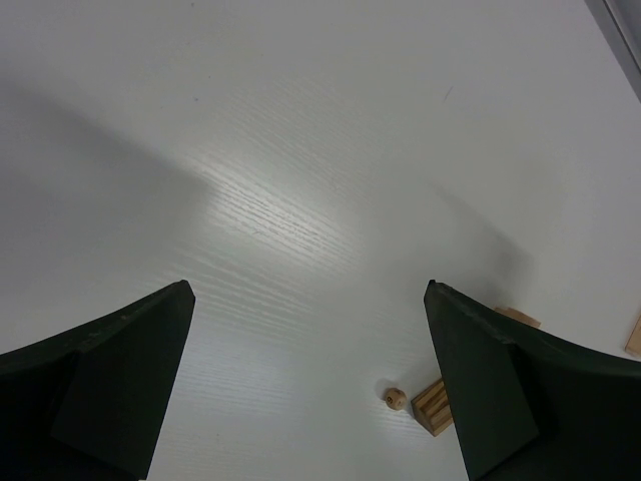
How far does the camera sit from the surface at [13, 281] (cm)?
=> 21.3 centimeters
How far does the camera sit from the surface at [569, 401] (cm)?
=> 6.1 centimeters
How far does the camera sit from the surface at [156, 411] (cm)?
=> 11.8 centimeters
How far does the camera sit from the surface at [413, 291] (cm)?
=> 36.9 centimeters
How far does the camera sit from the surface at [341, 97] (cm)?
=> 28.7 centimeters
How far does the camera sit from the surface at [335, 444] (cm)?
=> 36.6 centimeters
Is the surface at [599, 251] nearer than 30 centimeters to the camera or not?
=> no
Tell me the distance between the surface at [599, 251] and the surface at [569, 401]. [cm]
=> 58.0 centimeters
